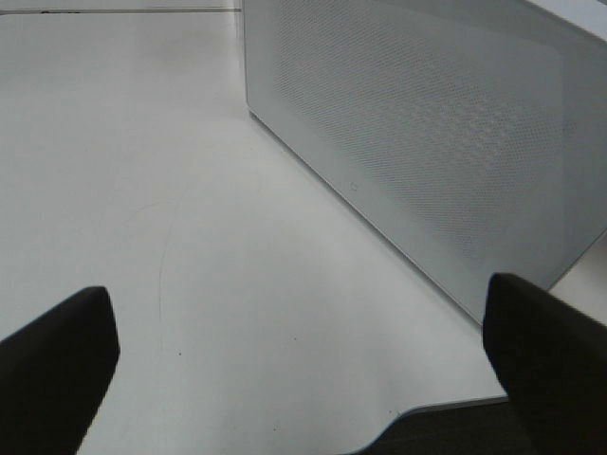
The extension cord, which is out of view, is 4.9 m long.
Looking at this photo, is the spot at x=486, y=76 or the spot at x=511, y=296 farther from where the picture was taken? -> spot at x=486, y=76
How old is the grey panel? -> I can't tell its age from the photo.
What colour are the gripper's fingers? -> Black
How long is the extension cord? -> The extension cord is 4.9 m long.
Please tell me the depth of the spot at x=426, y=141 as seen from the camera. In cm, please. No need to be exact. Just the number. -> 34
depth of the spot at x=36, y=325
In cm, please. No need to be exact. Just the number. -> 10
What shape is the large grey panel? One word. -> Rectangular
